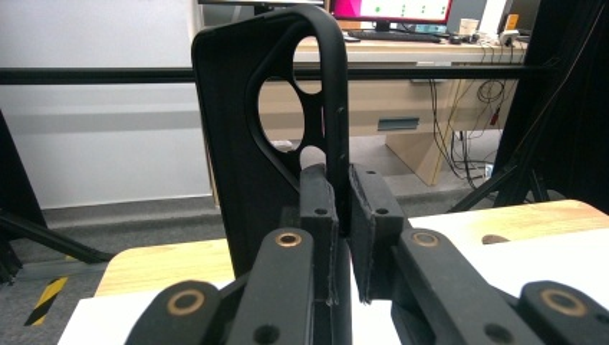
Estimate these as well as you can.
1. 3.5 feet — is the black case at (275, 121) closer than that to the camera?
no
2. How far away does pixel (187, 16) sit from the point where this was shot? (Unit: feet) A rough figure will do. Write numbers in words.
four feet
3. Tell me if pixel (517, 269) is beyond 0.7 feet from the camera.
yes
